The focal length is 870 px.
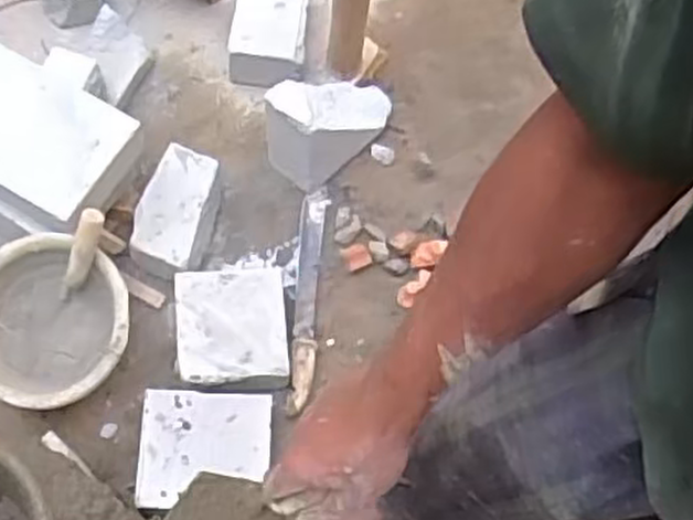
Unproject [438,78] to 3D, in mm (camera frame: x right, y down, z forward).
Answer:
(167, -345, 1753)

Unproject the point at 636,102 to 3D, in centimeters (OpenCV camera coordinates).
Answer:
(12.2, -6.6, 40.1)

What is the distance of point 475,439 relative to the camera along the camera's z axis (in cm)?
74.0

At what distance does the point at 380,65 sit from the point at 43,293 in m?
0.792

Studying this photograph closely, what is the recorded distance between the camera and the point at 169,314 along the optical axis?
146.7cm

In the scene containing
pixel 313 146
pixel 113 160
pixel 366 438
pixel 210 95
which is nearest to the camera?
pixel 366 438

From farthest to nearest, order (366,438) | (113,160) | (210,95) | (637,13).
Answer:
(210,95) → (113,160) → (366,438) → (637,13)

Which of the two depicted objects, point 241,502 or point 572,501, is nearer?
point 572,501

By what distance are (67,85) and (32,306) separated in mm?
376

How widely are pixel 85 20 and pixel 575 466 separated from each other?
1.467 meters

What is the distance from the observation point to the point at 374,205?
5.292 ft

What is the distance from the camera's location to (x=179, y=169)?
4.890ft

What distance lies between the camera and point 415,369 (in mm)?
585

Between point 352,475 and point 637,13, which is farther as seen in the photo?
point 352,475

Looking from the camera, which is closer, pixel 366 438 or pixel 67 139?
pixel 366 438

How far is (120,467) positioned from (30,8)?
979 millimetres

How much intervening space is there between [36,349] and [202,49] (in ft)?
2.320

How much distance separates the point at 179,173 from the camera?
4.882 ft

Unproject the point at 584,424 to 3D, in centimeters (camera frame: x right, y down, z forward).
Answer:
(16.5, 11.9, 63.4)

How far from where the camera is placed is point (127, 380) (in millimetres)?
1438

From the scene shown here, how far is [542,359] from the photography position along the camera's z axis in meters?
0.672

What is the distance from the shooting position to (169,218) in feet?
4.814

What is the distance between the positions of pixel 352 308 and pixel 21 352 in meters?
0.558
